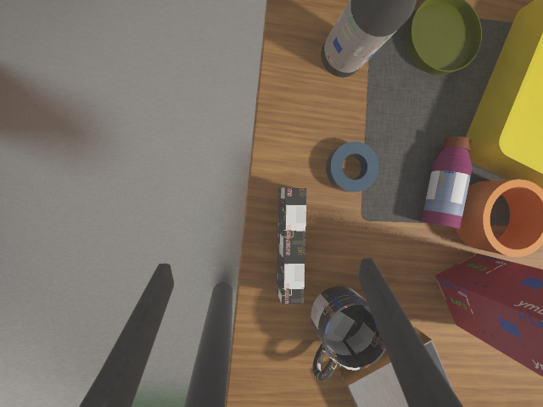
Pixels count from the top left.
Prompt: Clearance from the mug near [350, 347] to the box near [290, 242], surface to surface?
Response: 0.03 meters

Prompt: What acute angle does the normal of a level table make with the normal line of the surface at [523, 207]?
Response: 90°

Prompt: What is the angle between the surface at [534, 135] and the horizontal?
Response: 0°

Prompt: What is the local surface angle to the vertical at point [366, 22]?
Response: 1°

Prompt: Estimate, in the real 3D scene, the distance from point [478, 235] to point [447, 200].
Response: 0.06 meters

